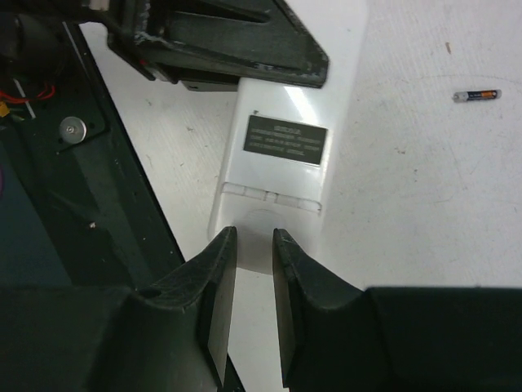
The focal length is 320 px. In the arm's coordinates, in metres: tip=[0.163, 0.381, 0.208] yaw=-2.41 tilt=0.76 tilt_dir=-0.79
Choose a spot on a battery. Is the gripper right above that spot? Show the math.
Battery: pixel (488, 94)
Going straight down, the gripper lands at: (253, 232)
Offset right in the picture ≈ 0.223 m
Offset up in the picture ≈ 0.102 m
Picture right, in the arm's axes = (cos(yaw), sin(yaw)) = (cos(-2.41), sin(-2.41)) = (-0.744, -0.668)
Picture up, in the arm's axes = (-sin(yaw), cos(yaw)) = (0.668, -0.744)
Move = offset right · picture right + offset up · picture up = 0.223 · (-0.744, -0.668) + 0.102 · (0.668, -0.744) = (-0.098, -0.225) m
New position = tip + move = (0.163, 0.381) + (-0.098, -0.225) = (0.065, 0.156) m
Distance to move = √((-0.098)² + (-0.225)²) = 0.245 m
Lined up (within 0.02 m)? 0.245 ≥ 0.02, so no
